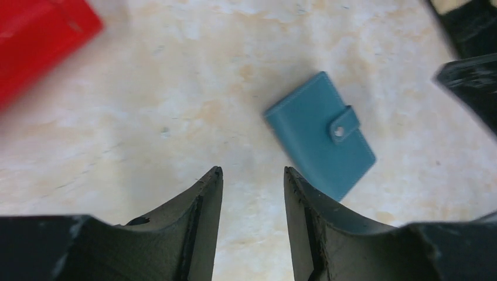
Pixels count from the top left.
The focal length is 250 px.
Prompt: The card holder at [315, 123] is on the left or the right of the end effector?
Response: right

